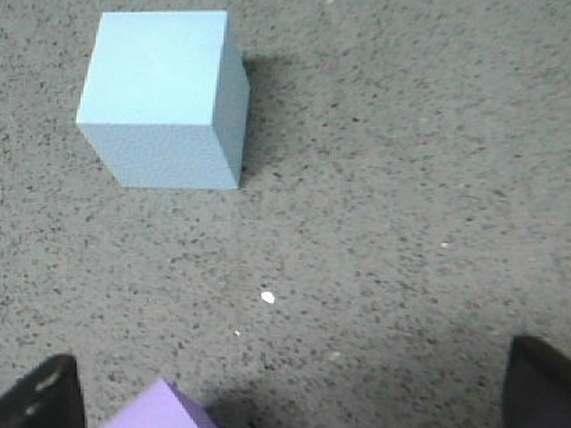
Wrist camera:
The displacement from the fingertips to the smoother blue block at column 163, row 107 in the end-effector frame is 0.06 m to the left, 0.01 m up and 0.19 m forward.
